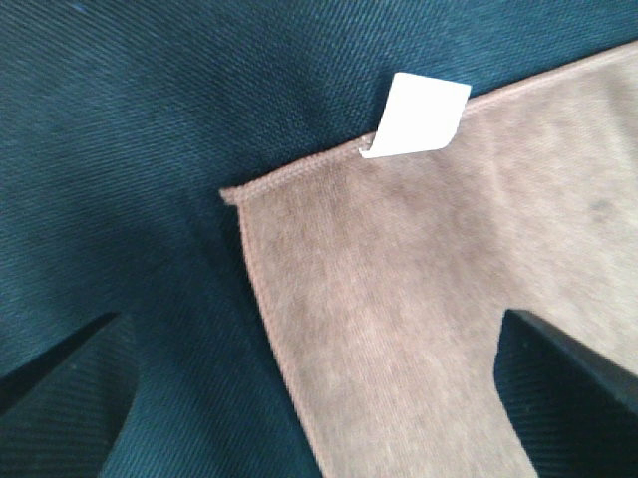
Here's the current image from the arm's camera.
Vertical direction from the tool axis to the white tag in wrist view ... up
fingertip-to-white tag lateral offset (cm; positive means right) ... 3.8
jaw tips to the white tag forward along the tool axis (cm) ... 6.9
